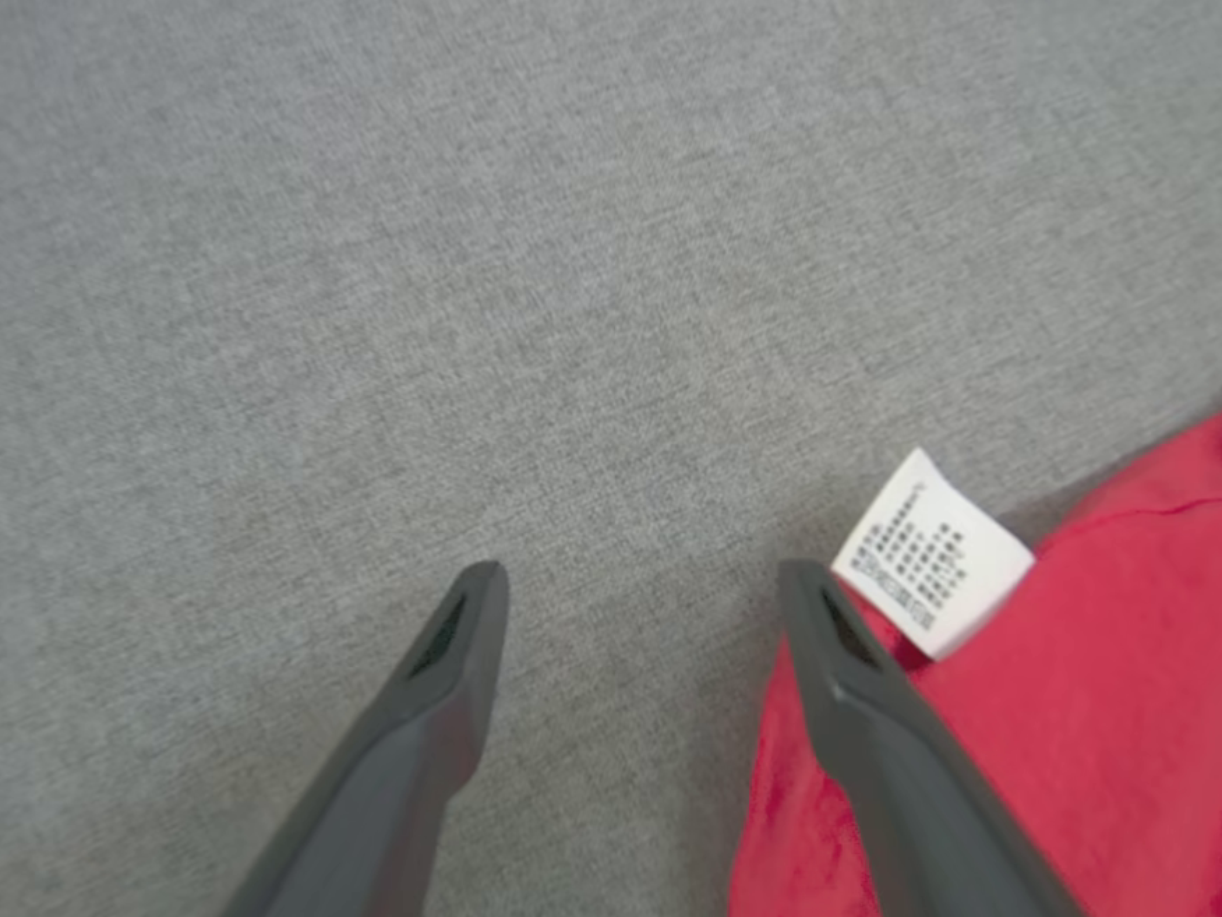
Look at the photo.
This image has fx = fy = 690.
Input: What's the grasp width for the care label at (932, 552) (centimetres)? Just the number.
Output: 2.8
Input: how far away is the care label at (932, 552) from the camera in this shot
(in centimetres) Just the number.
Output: 11.3
